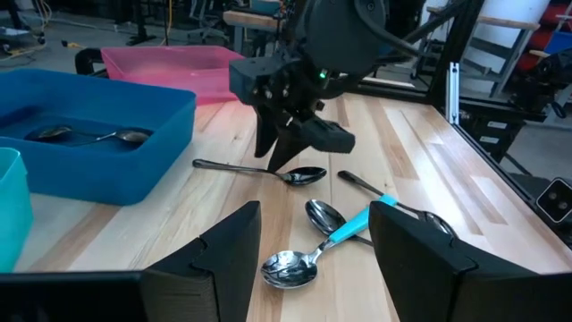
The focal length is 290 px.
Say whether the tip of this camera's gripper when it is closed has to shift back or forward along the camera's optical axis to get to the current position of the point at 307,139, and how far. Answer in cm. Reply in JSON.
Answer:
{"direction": "forward", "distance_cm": 17.8}

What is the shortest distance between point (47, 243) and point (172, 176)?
0.131 m

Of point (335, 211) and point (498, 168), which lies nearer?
point (335, 211)

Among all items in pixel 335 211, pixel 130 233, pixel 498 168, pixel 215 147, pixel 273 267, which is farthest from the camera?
pixel 498 168

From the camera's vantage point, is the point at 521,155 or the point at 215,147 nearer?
the point at 215,147

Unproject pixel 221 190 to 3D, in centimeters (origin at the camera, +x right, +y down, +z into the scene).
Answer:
(-7.8, 3.1, 33.4)

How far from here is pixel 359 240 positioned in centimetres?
29.0

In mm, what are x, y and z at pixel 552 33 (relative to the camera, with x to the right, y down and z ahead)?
(3056, -1509, 3326)

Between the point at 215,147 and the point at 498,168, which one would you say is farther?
the point at 498,168

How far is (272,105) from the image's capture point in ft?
0.989

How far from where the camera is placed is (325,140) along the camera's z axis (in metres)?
0.275

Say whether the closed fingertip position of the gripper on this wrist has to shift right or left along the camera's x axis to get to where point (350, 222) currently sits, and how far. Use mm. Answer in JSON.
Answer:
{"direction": "right", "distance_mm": 53}

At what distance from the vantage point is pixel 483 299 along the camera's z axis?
0.052m

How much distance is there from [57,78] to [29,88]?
40 millimetres

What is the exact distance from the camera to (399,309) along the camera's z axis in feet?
0.277

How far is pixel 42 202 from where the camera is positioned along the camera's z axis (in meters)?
0.281

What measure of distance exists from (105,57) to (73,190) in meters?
0.354

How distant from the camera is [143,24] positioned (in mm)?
3960

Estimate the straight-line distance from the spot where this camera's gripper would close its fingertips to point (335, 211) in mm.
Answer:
201

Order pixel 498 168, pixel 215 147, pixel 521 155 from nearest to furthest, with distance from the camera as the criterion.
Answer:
pixel 215 147 → pixel 498 168 → pixel 521 155

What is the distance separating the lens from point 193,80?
0.512 meters

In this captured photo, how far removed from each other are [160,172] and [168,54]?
41.4 centimetres

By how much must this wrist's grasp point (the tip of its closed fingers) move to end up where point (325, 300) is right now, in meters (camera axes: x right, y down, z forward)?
(0.020, 0.091, 0.123)

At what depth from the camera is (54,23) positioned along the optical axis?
4.107 meters

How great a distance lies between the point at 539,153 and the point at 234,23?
305.0 cm

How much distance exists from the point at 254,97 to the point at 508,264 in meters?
0.251

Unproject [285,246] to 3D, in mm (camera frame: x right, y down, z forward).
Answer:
(-3, 78, 276)
